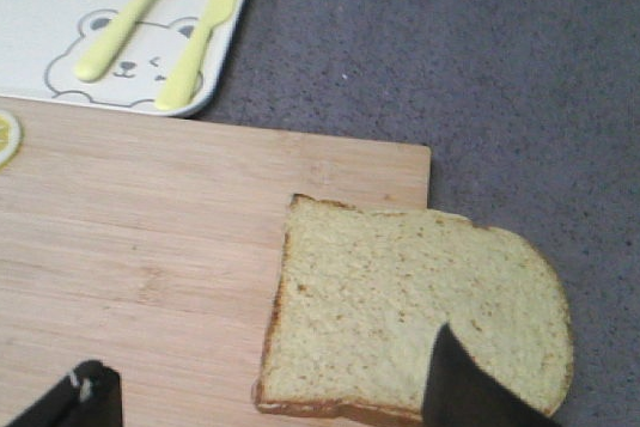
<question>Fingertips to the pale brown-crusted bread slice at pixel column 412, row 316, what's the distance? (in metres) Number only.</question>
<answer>0.185</answer>
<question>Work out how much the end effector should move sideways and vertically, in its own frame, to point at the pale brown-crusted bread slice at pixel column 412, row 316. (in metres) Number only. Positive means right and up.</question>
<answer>[0.071, -0.066]</answer>
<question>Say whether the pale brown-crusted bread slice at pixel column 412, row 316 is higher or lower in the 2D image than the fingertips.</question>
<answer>higher</answer>
